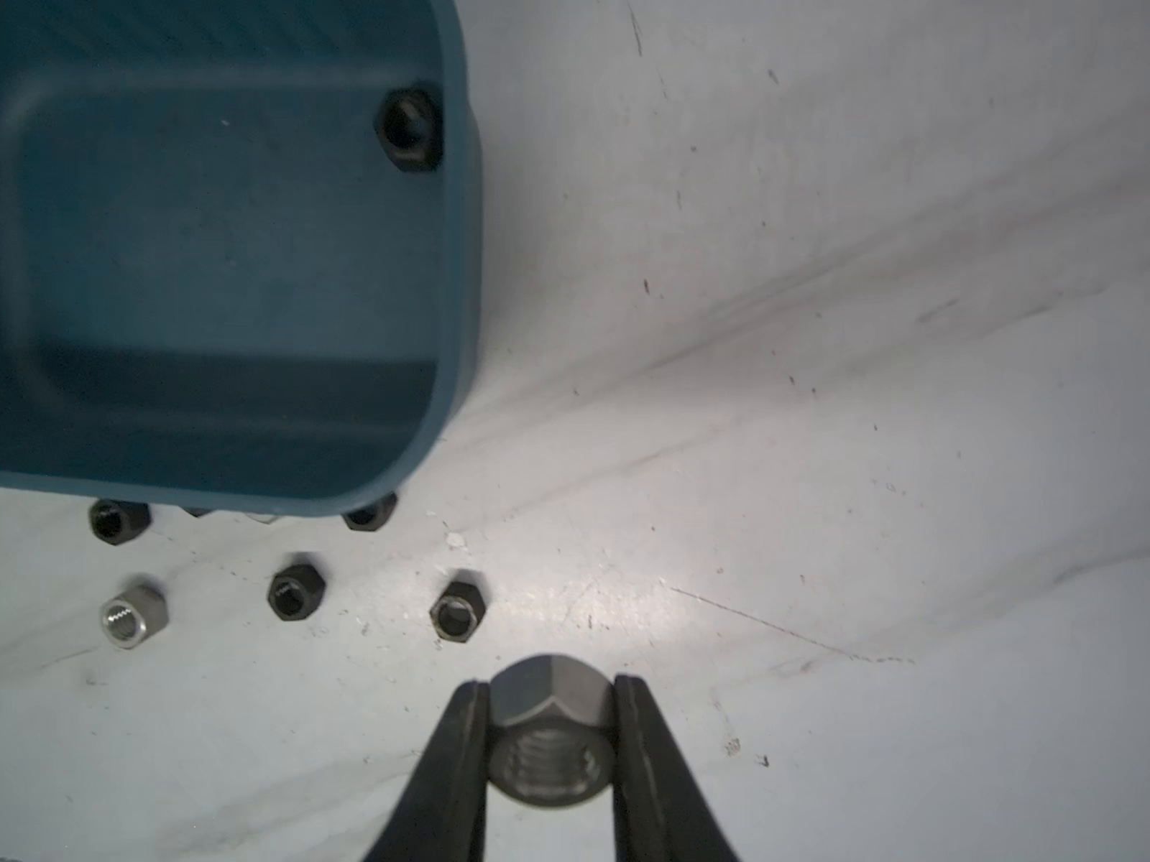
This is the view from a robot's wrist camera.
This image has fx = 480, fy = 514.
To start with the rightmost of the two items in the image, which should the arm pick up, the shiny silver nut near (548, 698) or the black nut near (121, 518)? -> The shiny silver nut
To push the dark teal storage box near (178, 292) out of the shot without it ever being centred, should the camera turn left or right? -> Right
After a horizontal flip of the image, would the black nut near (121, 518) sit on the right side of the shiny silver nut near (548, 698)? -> Yes
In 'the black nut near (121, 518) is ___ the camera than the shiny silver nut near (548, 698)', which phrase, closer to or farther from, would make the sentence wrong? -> Closer to
